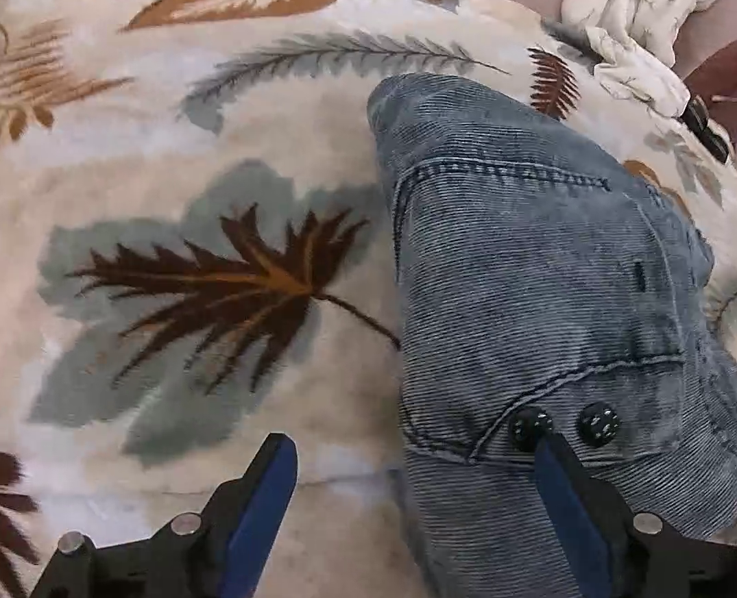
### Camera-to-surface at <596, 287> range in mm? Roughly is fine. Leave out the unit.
126

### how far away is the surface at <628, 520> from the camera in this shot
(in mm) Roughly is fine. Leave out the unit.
64

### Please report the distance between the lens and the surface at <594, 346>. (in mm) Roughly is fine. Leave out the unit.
119

